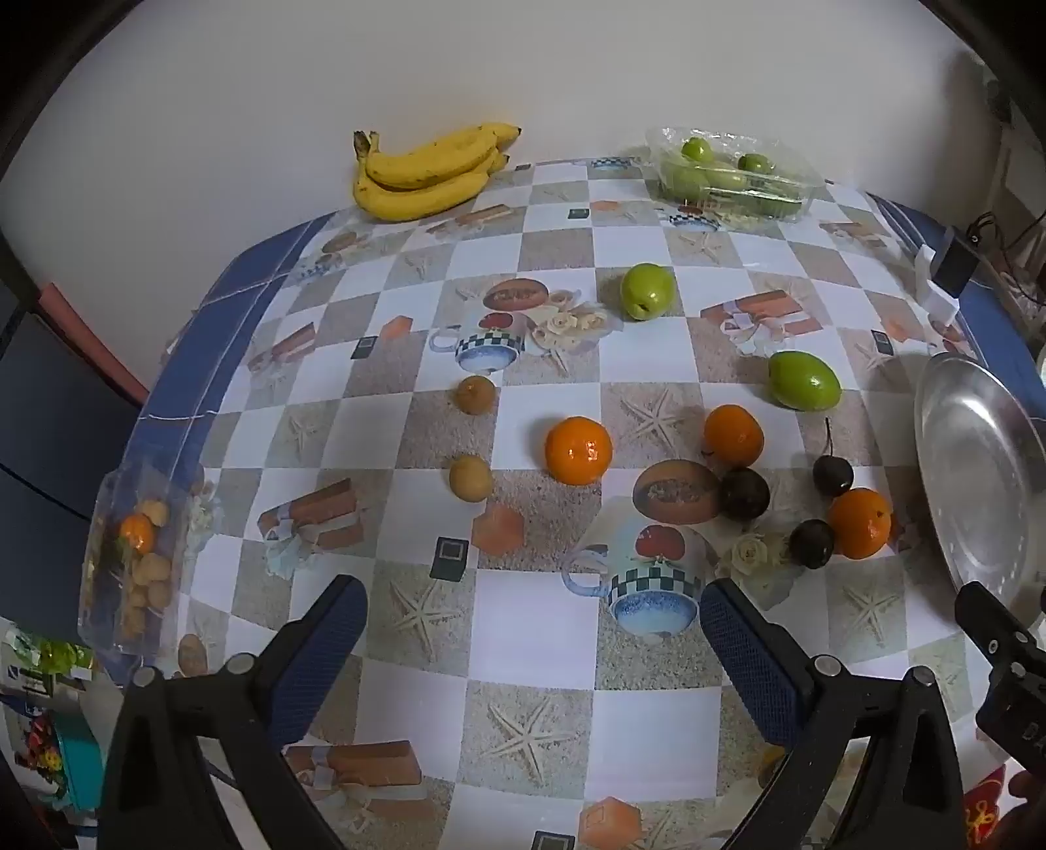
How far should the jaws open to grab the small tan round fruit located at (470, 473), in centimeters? 2.3
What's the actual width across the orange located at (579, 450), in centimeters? 3.6
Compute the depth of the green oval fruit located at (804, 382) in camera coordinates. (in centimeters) 19.9
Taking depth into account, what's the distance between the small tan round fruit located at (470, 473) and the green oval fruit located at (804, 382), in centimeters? 20.8
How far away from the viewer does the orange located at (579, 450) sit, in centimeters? 20.7
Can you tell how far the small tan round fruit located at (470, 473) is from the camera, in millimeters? 221
